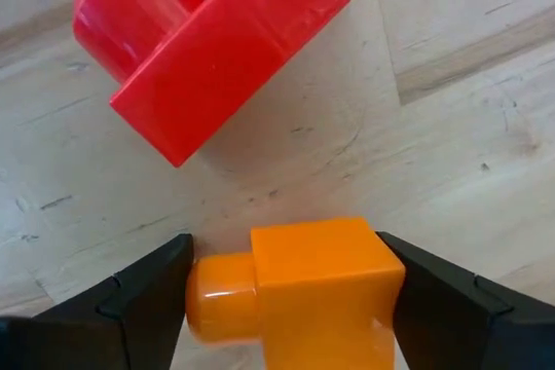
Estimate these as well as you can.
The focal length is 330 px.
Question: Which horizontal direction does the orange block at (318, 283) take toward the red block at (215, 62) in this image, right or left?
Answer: left

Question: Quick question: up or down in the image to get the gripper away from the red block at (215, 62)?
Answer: down

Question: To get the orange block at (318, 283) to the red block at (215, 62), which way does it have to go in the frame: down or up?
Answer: up

